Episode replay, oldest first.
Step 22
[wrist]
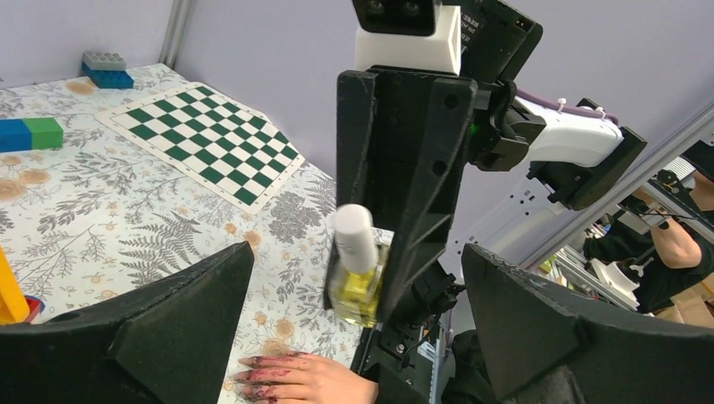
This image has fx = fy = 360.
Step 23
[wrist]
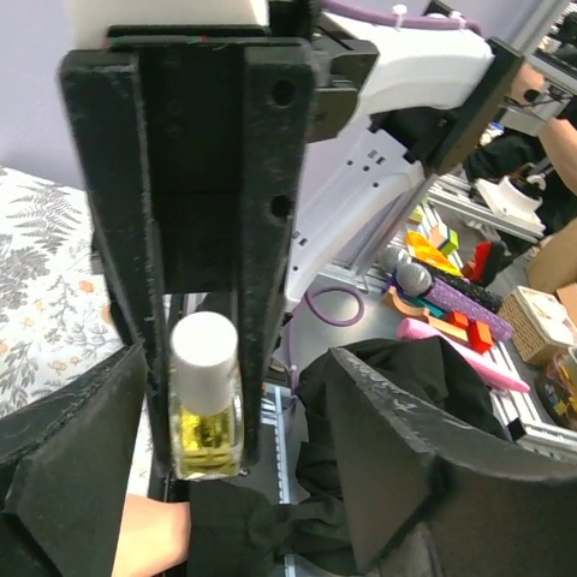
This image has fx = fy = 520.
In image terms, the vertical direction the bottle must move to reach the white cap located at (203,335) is up.
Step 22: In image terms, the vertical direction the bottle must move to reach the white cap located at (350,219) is up.
